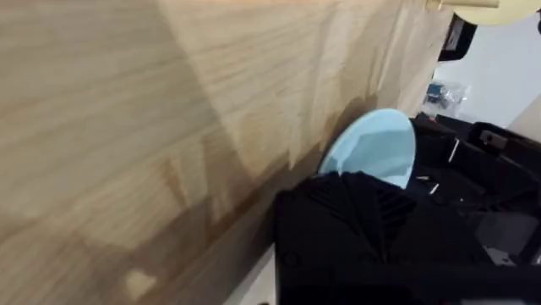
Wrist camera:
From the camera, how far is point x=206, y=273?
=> 117 mm.
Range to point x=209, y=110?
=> 86 mm.
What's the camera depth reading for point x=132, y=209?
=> 74 mm.
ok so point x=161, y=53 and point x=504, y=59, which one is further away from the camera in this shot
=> Point x=504, y=59.
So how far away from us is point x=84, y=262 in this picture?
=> 67 mm.
